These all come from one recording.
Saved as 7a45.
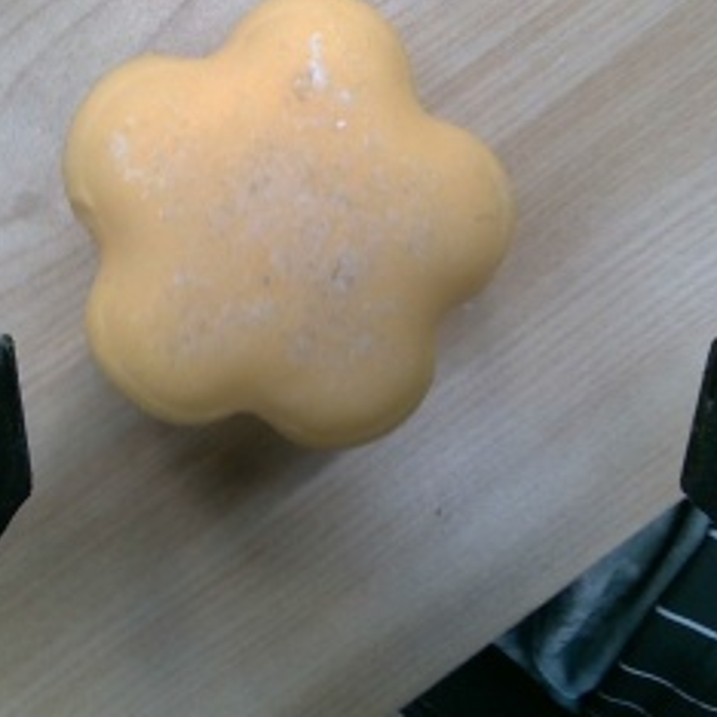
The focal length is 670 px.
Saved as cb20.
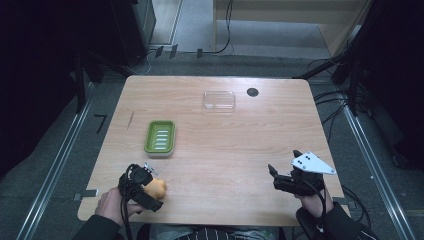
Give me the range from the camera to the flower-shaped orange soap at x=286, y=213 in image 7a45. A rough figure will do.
3 inches
